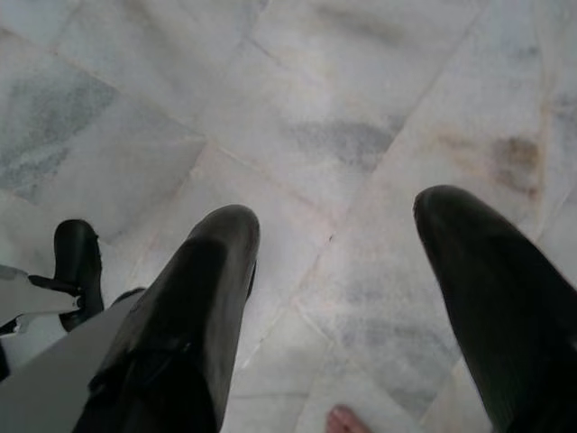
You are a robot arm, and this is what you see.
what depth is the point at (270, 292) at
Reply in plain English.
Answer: The camera is 64.5 centimeters from the point at (270, 292).
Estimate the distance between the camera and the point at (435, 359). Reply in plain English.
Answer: Somewhere near 65.5 centimeters.
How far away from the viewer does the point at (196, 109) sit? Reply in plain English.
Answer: The depth is 63.8 centimeters.
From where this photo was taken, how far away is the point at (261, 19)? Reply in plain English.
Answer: Looks like 64.0 centimeters.
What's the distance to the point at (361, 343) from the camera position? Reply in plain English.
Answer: Somewhere near 64.9 centimeters.
